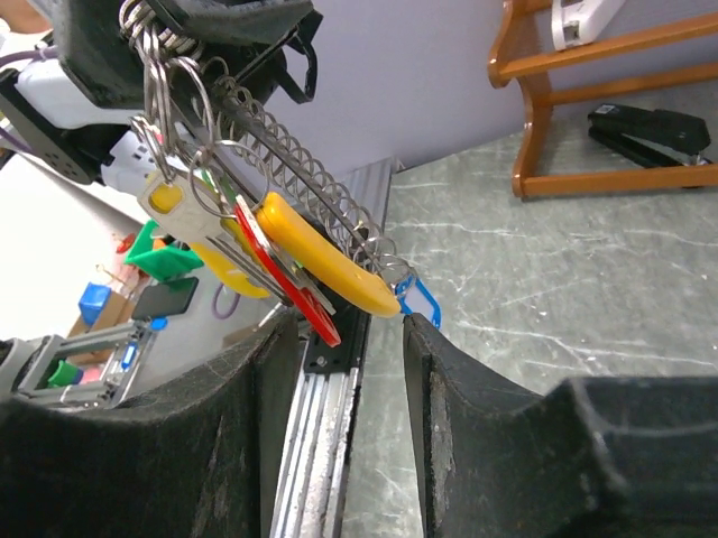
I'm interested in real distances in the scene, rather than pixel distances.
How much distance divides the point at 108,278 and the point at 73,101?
8.458 ft

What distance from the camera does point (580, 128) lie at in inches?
23.07

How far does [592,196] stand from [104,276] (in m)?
2.761

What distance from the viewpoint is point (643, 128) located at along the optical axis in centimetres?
46.5

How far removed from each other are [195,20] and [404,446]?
0.432 m

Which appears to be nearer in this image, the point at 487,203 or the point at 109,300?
the point at 487,203

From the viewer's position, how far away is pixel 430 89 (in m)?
0.658

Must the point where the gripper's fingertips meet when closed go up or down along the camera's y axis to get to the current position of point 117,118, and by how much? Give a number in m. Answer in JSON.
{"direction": "up", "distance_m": 0.153}

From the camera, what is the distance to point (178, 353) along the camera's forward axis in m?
0.757

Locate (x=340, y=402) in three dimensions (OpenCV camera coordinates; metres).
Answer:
(-0.032, 0.162, 0.521)

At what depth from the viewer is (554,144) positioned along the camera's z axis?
0.593m

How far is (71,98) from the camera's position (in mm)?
370

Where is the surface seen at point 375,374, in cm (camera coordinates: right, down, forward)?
(0.9, 12.9, 52.1)

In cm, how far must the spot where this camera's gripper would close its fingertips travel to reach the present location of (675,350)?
35.8

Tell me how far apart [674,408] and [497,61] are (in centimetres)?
50.2

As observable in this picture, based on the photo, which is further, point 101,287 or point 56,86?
point 101,287

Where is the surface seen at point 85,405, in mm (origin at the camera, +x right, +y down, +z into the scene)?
(-506, 251, 784)

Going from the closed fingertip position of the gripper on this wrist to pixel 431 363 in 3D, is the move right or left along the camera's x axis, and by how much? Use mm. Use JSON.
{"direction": "right", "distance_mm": 17}

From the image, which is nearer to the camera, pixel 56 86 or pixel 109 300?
pixel 56 86

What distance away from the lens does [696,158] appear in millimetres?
442

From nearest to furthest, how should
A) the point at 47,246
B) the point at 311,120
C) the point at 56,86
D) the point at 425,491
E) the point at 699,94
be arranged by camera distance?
the point at 425,491
the point at 56,86
the point at 699,94
the point at 311,120
the point at 47,246

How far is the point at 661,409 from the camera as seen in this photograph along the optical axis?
3.3 cm

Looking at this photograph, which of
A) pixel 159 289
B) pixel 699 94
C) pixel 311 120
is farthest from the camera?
pixel 159 289

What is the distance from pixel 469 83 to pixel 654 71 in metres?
0.232

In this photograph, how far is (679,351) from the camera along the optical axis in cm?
37.6

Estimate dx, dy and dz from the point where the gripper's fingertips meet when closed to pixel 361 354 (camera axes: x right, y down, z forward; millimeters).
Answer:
(-4, 93, 398)

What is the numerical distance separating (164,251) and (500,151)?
63.4 centimetres
